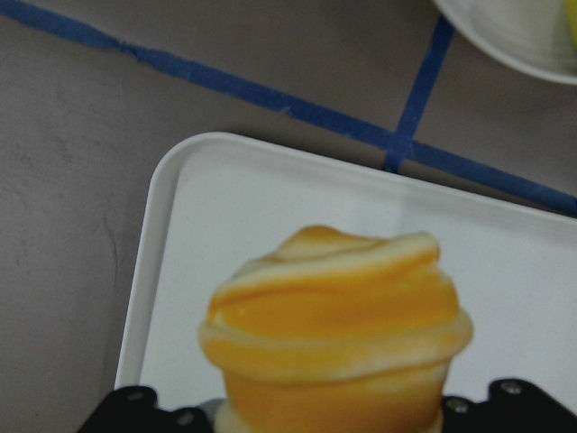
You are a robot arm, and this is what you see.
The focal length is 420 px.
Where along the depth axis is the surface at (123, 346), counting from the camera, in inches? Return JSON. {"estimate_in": 8.6}
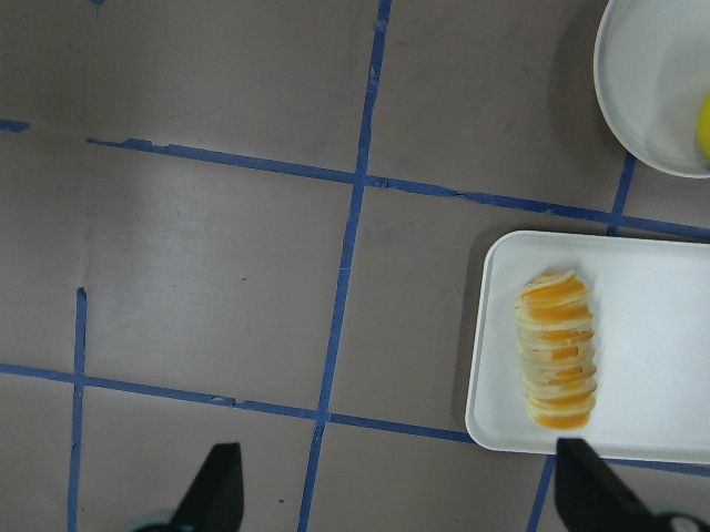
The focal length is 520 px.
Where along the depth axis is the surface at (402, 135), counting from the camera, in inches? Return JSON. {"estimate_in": 17.9}
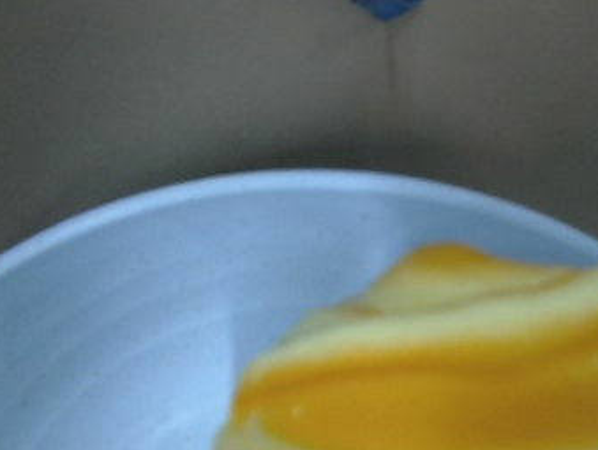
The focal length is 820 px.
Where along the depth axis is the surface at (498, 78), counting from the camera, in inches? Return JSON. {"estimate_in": 6.0}
